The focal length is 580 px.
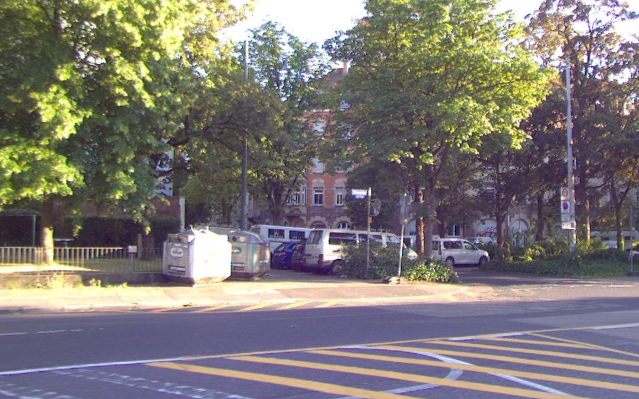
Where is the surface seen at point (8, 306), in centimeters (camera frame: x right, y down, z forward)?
(-669, 224, 1282)

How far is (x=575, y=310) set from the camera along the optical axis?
1179cm

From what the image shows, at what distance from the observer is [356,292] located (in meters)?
17.0

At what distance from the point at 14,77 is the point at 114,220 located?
60.5 ft

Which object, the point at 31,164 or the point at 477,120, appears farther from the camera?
the point at 477,120

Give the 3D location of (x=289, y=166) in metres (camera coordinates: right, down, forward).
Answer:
(-1.91, -2.00, 38.42)

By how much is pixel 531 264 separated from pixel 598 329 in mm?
20562

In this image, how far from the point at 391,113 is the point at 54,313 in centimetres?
1380

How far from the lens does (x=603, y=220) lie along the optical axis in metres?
47.0

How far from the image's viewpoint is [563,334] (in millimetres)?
8607

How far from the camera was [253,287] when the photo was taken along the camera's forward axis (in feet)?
55.5

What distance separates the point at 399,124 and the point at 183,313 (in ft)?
44.5

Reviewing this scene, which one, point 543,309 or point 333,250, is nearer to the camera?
point 543,309

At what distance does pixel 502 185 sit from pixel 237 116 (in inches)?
578

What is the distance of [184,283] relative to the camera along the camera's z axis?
17610 mm

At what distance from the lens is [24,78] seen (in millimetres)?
16950

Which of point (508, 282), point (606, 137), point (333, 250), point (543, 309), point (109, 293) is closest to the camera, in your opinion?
point (543, 309)

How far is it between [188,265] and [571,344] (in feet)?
40.0

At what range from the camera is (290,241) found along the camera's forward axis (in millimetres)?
28509

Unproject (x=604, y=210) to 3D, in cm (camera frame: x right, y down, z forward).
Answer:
(2327, 91, 4667)

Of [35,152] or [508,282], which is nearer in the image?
[35,152]

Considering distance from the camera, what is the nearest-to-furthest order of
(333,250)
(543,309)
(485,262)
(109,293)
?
1. (543,309)
2. (109,293)
3. (333,250)
4. (485,262)

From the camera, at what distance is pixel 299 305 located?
43.5 ft
